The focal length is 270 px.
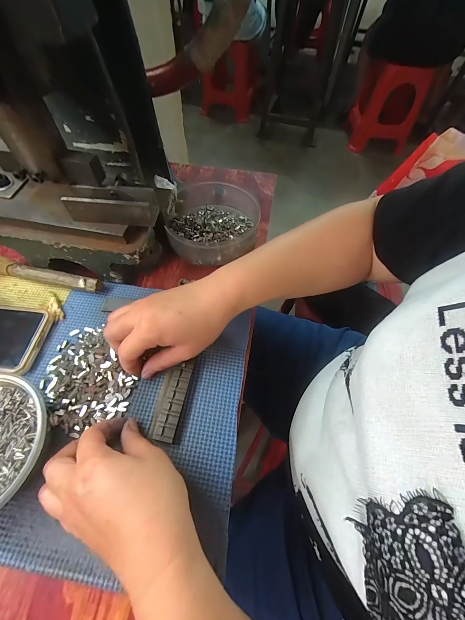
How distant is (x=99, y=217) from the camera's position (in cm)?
28.6

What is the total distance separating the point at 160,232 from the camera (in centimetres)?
37.3

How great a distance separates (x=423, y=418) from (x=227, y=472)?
168 mm

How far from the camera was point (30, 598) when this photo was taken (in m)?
0.206

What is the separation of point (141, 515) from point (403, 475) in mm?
162

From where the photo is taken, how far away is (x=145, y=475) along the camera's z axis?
188 mm

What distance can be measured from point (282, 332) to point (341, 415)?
0.650 feet

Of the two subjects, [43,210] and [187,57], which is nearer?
[43,210]

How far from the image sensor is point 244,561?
12.75 inches

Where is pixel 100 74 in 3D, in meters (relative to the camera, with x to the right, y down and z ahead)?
(-0.137, -0.244, 0.275)

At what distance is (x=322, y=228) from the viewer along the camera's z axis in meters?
0.303

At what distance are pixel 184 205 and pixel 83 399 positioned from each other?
0.315 m

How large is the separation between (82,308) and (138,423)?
161 mm

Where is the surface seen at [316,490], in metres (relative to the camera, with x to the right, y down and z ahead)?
(0.081, 0.174, 0.257)

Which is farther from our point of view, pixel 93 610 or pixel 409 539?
pixel 93 610

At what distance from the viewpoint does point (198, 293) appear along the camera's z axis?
249 millimetres

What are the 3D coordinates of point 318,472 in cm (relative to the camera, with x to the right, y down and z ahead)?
(8.7, 16.3, 26.7)

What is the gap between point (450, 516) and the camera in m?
0.132

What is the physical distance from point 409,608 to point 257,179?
523 millimetres

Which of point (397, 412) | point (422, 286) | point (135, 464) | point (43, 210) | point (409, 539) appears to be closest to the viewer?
point (409, 539)

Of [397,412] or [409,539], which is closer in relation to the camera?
[409,539]

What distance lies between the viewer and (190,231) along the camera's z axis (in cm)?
39.5

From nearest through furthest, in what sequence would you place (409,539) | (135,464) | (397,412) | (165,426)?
1. (409,539)
2. (397,412)
3. (135,464)
4. (165,426)
